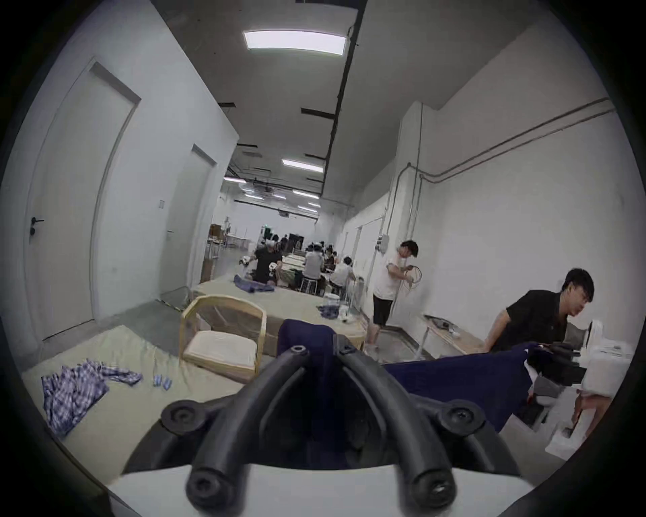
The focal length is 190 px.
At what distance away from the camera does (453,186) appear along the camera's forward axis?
8.994 feet

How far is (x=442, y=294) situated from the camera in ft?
8.55

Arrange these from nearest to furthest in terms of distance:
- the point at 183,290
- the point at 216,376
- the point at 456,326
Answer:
the point at 216,376, the point at 456,326, the point at 183,290

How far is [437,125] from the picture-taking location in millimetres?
3271

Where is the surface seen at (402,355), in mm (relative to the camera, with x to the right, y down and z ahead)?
(1218, 1480, 2542)

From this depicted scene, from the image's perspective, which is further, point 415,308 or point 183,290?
point 415,308

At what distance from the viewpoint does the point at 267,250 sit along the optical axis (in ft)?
10.58

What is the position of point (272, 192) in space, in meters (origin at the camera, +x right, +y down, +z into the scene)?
(-2.032, -2.673, 7.150)

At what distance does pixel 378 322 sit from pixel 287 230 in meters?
5.41

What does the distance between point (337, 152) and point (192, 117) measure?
544.2cm

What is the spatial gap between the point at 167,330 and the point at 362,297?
4023mm

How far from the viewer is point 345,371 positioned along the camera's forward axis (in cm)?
7.9

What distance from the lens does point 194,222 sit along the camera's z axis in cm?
280.3

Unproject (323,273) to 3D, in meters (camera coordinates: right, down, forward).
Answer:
(0.000, 0.375, 5.133)

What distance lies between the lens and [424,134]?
3302 millimetres

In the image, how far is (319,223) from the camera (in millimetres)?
7296

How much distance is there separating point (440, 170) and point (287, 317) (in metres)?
3.87

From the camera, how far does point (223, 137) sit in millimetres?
2639

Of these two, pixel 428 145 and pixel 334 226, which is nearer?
pixel 428 145

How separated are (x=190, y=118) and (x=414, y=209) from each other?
13.287ft

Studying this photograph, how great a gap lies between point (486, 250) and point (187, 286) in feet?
15.52

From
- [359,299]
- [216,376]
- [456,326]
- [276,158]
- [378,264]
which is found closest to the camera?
[216,376]

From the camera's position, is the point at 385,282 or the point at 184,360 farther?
the point at 385,282
